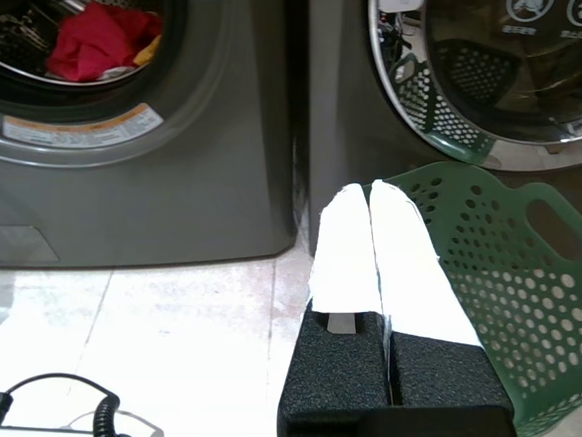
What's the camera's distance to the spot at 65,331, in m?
0.824 m
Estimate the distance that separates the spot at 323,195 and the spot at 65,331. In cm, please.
52.5 cm
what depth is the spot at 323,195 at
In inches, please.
29.5 in
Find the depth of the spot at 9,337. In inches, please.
32.5 in
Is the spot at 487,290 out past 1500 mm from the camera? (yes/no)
no
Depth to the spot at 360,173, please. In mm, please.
692 mm
